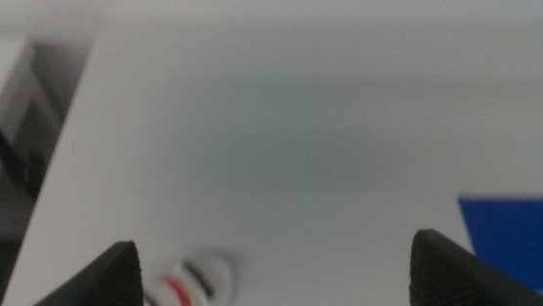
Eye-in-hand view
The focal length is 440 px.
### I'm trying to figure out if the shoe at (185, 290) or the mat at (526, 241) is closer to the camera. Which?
shoe

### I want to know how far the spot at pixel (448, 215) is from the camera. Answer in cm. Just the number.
44.1

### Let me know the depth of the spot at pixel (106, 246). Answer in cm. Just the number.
41.2

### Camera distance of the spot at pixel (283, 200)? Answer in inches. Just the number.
17.6

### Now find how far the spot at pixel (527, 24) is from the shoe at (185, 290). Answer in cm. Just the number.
61.7

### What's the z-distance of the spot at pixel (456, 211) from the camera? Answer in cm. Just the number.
44.4

